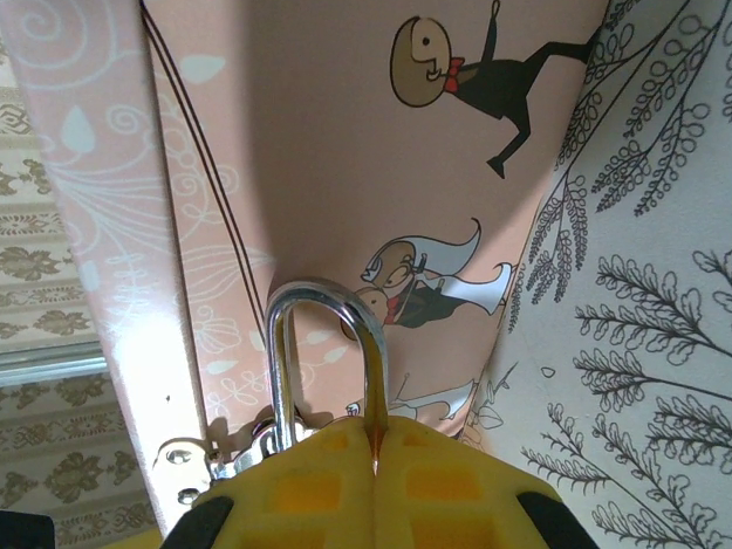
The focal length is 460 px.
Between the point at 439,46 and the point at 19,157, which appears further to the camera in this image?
the point at 19,157

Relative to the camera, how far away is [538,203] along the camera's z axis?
93 millimetres

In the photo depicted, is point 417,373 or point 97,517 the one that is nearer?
point 417,373

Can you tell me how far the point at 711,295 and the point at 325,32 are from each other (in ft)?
0.213

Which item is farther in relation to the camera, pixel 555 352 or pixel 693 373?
pixel 555 352

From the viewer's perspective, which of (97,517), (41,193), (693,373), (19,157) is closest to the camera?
(693,373)

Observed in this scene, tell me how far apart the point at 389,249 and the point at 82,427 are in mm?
781

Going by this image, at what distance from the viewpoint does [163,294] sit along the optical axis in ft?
0.244

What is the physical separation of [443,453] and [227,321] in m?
0.044

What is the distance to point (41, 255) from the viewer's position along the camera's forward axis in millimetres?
563

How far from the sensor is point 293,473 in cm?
7.1

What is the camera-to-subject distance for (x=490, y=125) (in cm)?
7.9

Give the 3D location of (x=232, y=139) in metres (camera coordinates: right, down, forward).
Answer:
(-0.019, -0.019, 0.065)

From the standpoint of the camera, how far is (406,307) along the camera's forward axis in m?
0.096

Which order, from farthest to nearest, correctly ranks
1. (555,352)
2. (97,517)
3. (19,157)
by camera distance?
(97,517) > (19,157) > (555,352)

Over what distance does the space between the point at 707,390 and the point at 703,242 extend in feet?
0.070

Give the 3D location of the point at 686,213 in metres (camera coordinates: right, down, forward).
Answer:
(0.047, -0.009, 0.066)

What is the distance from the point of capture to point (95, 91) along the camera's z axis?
5.5 cm

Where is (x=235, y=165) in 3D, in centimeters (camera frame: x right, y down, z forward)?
(-1.9, -1.6, 6.7)

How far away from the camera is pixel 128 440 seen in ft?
2.273

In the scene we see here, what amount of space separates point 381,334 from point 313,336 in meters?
0.014

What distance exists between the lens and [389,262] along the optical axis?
0.088 m

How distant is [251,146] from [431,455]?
5.6cm
